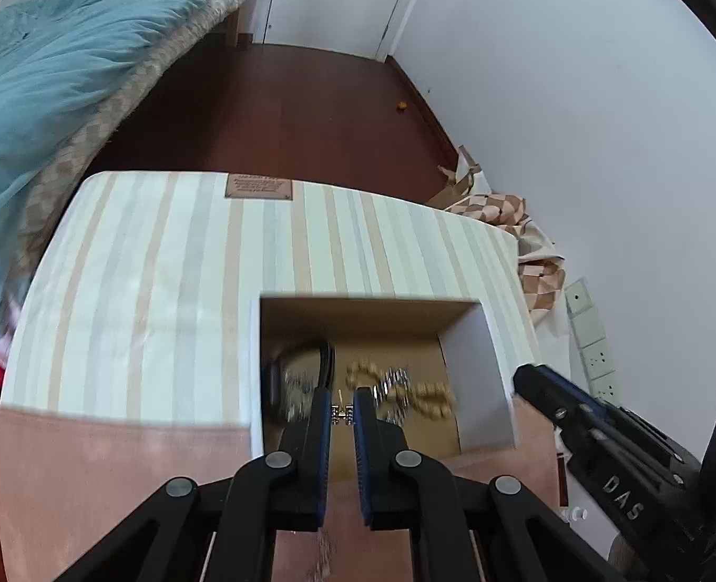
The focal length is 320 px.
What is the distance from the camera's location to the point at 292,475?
6.4 centimetres

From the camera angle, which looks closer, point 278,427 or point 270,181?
point 278,427

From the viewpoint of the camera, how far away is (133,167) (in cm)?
83.0

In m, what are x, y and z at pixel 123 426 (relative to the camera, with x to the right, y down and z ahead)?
(-0.175, 0.099, 0.178)

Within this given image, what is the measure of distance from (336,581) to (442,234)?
1.238ft

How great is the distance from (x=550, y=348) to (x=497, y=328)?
1.683ft

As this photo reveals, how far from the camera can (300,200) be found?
339mm

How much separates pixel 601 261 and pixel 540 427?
1.968ft

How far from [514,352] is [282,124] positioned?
1.192 metres

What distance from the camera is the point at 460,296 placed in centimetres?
34.1

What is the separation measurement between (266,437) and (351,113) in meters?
1.466

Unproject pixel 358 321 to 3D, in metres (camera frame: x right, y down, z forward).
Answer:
(0.001, 0.023, 0.245)

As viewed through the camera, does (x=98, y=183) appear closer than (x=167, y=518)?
No

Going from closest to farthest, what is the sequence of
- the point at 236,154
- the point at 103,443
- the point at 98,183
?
the point at 103,443, the point at 98,183, the point at 236,154

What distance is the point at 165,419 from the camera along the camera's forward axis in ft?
0.638

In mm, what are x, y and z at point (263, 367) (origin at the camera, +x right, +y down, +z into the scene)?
(-72, 58, 234)

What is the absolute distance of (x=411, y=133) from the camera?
1.395 m

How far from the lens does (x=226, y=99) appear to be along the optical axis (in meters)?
1.155

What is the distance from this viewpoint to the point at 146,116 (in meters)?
0.972

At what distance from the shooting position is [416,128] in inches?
56.80

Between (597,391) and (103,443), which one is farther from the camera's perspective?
(597,391)

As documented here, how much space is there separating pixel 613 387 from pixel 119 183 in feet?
3.325

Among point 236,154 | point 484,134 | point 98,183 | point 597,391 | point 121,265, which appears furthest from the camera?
point 484,134
